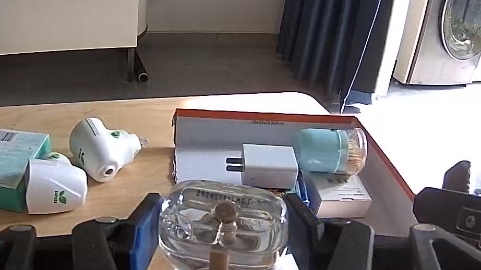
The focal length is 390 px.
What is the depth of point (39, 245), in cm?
8.6
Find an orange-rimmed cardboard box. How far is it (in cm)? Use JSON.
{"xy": [267, 119], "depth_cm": 45.9}
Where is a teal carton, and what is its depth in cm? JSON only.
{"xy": [4, 167], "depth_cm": 33.6}
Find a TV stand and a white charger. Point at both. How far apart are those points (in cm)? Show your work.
TV stand: at (48, 8), depth ≈ 110.4 cm
White charger: at (270, 164), depth ≈ 34.6 cm
Gap across the image ≈ 69.9 cm
Depth gap = 110.4 - 34.6 = 75.8 cm
Total distance = √(gap across the image² + depth gap²) = √(69.9² + 75.8²) = 103.1 cm
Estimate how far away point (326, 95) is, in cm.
151.0
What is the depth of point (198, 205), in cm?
12.6
